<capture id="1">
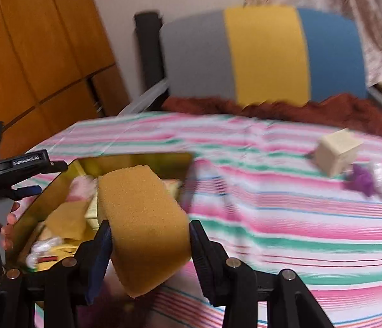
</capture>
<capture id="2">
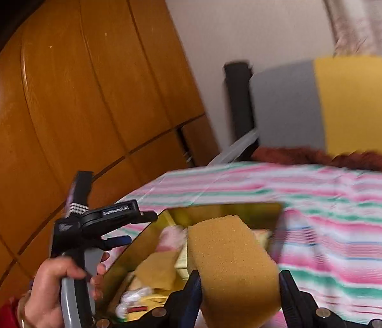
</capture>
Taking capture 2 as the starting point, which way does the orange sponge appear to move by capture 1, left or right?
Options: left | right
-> left
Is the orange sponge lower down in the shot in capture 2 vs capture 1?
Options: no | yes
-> yes
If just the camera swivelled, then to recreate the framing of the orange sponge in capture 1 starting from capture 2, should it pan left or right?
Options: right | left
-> right
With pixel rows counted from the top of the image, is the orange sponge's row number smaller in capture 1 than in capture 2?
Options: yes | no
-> yes
